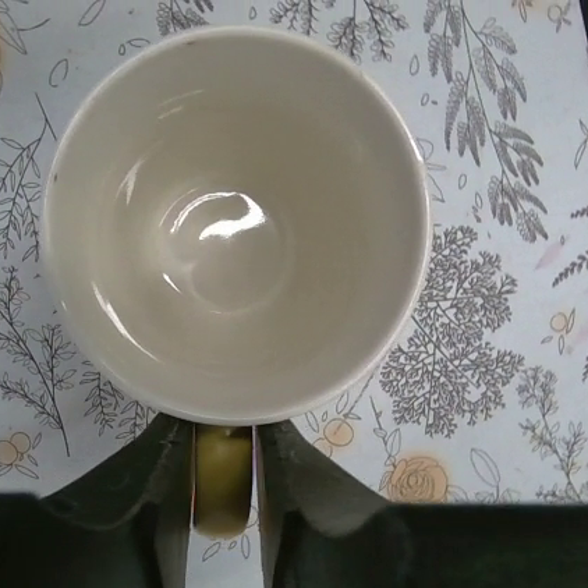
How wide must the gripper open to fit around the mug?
about 80 millimeters
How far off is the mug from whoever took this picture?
about 144 millimeters
